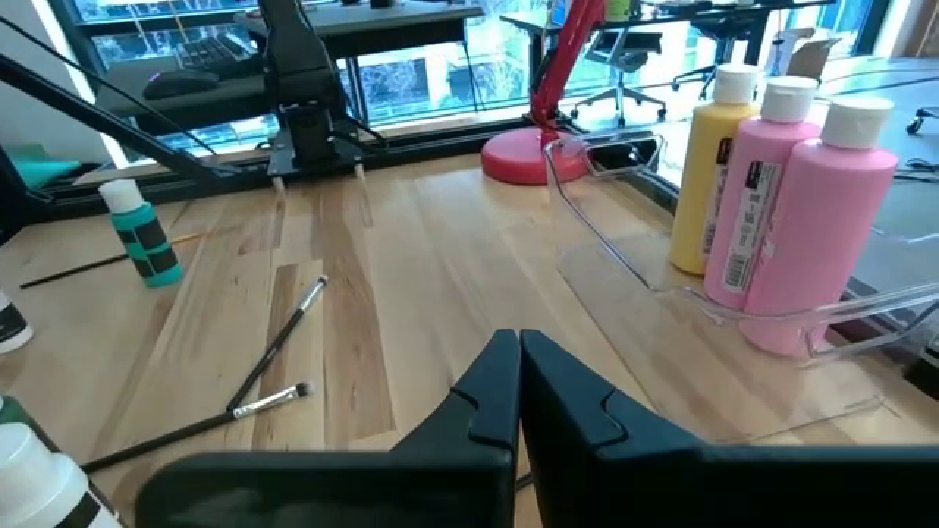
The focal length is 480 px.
Were the photo printed and hung upside down on a wall, which of the small teal bottle at (x=135, y=220) or the white cap at (x=859, y=112) would be seen nearer the ceiling? Format: JSON
Answer: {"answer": "the small teal bottle"}
Which vertical edge of the picture, left or right, is furthest from the white cap at (x=859, y=112)? Format: JSON
Answer: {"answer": "left"}
Suppose the robot is aiming for the small teal bottle at (x=135, y=220) but is positioned above the white cap at (x=859, y=112) by mistake. To fix this, should it move right or left? Format: JSON
Answer: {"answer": "left"}
After exchanging the positions of the white cap at (x=859, y=112) and the small teal bottle at (x=135, y=220), would the camera see the small teal bottle at (x=135, y=220) as the nearer of the two? Format: JSON
Answer: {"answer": "yes"}
If the items were numbered upward starting from the bottom of the picture, which of the white cap at (x=859, y=112) or the small teal bottle at (x=135, y=220) gets the smaller number? Format: JSON
Answer: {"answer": "the small teal bottle"}
Of the small teal bottle at (x=135, y=220) and the white cap at (x=859, y=112), is the small teal bottle at (x=135, y=220) the one that isn't nearer the camera? Format: JSON
Answer: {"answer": "yes"}
